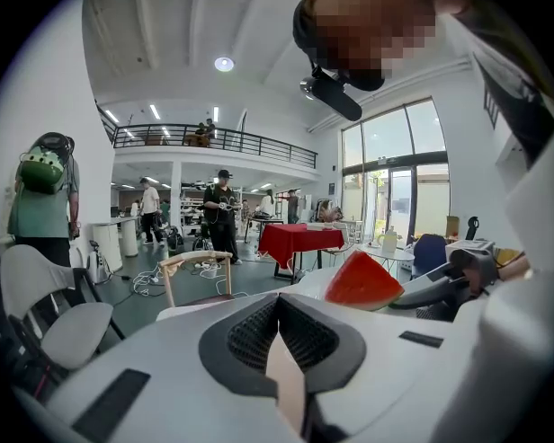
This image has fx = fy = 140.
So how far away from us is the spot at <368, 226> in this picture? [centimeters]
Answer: Looks like 413.6 cm.
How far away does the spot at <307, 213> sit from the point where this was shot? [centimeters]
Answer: 551.1 cm, roughly.
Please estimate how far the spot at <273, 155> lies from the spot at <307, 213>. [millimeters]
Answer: Estimated: 2626 mm.
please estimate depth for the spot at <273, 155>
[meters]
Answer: 4.810 m from the camera.
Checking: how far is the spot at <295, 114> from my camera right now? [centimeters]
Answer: Estimated at 496.7 cm.
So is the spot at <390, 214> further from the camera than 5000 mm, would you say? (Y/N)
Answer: N.
